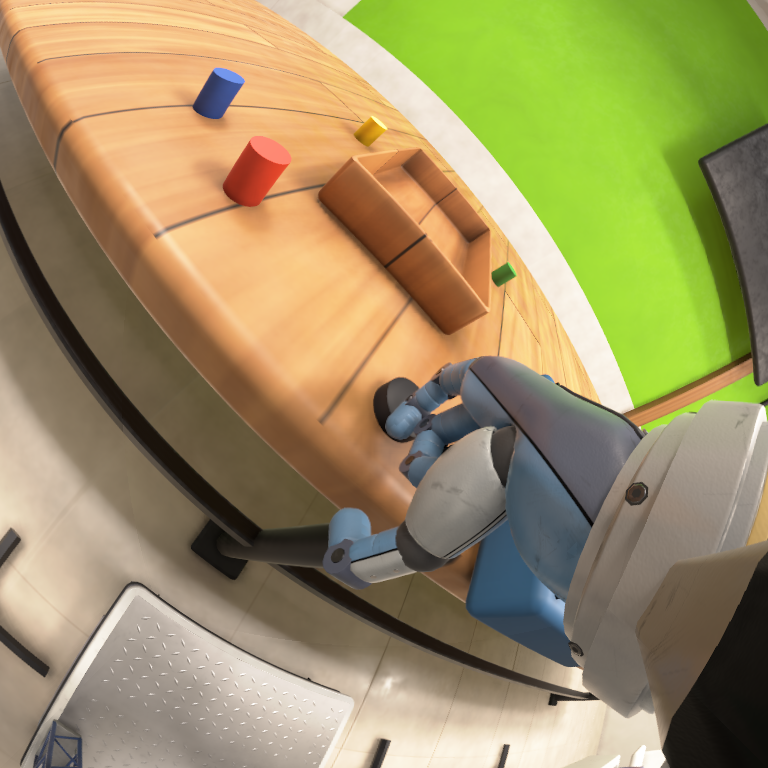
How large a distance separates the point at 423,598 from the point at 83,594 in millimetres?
1101

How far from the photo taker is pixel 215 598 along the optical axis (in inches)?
24.66

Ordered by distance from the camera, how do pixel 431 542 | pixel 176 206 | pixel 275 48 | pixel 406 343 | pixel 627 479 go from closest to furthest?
pixel 627 479 < pixel 431 542 < pixel 176 206 < pixel 406 343 < pixel 275 48

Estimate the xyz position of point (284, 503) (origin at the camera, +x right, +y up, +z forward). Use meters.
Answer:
(-0.284, -0.341, 0.883)

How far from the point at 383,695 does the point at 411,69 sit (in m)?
2.746

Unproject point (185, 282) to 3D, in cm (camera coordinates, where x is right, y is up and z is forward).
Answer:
(-9.0, 4.6, 12.8)

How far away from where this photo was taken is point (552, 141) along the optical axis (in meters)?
1.229

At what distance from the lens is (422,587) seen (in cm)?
109.6

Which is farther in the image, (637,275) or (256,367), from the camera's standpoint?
(637,275)

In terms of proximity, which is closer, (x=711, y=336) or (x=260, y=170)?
(x=260, y=170)

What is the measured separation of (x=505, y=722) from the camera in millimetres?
1020

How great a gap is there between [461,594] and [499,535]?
69 mm

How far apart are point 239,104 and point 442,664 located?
1607 millimetres

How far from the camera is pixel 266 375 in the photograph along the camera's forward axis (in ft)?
0.472

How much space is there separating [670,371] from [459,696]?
2228mm

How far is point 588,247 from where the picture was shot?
4.873 feet

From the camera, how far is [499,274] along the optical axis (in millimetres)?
469

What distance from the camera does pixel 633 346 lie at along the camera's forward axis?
1.680 meters

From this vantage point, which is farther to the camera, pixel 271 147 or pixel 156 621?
pixel 156 621

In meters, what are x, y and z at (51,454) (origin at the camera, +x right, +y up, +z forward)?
(-0.751, -0.159, 0.474)

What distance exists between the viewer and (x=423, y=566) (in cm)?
8.6

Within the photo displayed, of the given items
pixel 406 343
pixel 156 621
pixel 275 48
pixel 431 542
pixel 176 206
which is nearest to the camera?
pixel 431 542

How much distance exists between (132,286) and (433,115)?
6.152 ft
